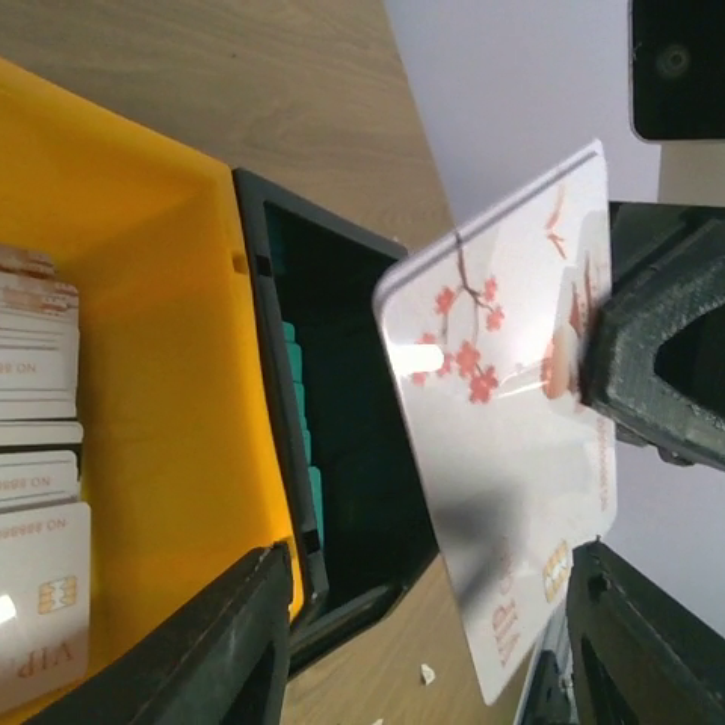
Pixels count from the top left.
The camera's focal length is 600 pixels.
tool tip to the white VIP card at 484,313 (mm) = 45
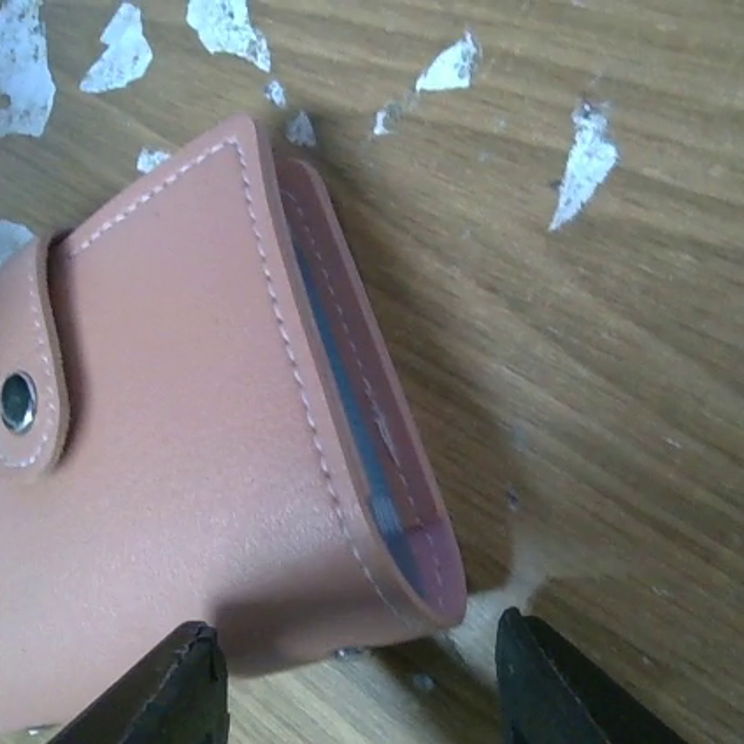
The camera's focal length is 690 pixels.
tool tip to the card holder at 158,434 (mm) = 43
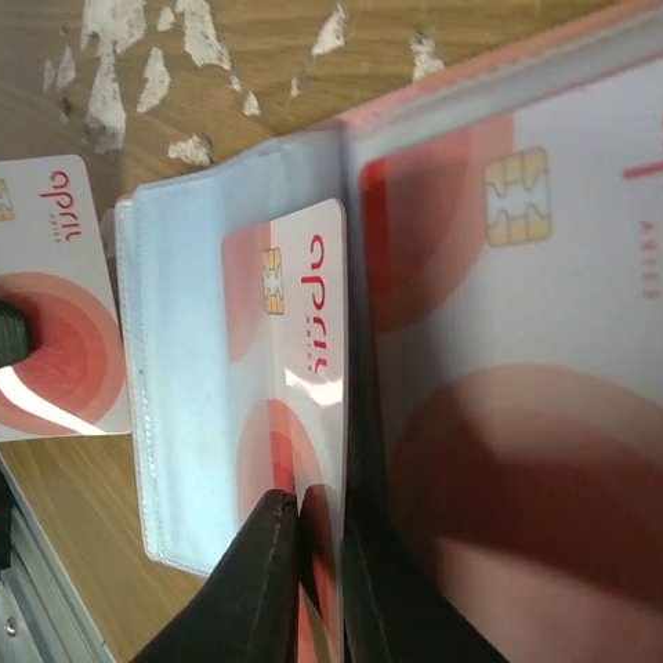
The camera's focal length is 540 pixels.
tool tip to the card at 7,228 (mm) = 122
